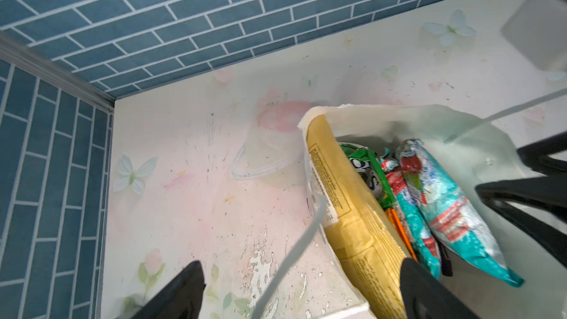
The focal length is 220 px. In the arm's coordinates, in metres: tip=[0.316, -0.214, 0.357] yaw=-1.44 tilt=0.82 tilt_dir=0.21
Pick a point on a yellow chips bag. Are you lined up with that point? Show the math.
Yellow chips bag: pixel (351, 200)
Going straight down, the gripper lands at: (314, 237)
Offset right in the image ≈ 0.039 m
Offset up in the image ≈ 0.037 m
Image right, in the arm's axes = (cos(yaw), sin(yaw)) = (cos(-1.44), sin(-1.44)) = (0.130, -0.991)
Image up, in the arm's axes = (-sin(yaw), cos(yaw)) = (0.991, 0.130)
Move = offset right * image right + offset up * image up = 0.039 * (0.130, -0.991) + 0.037 * (0.991, 0.130) = (0.042, -0.034) m
Target = tip + move = (0.316, -0.214) + (0.042, -0.034) = (0.358, -0.248) m
Length of the move = sqrt(0.042^2 + (-0.034)^2) = 0.054 m
Lined up (within 0.02 m)? 0.054 >= 0.02, so no
